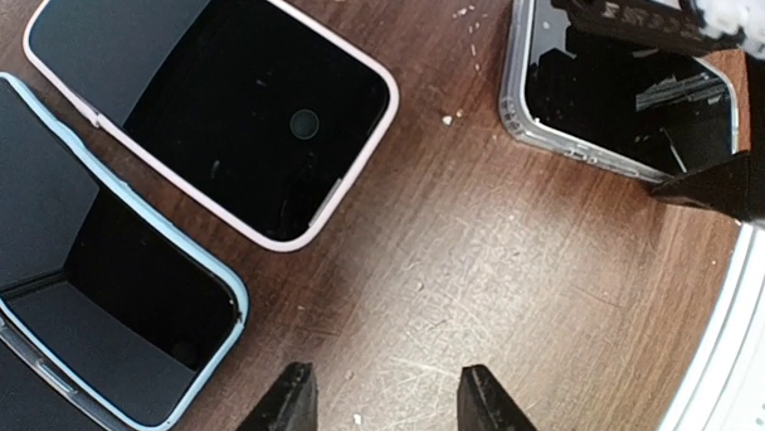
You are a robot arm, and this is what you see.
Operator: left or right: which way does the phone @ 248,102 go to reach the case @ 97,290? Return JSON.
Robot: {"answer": "left"}
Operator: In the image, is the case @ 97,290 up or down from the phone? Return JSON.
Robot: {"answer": "down"}
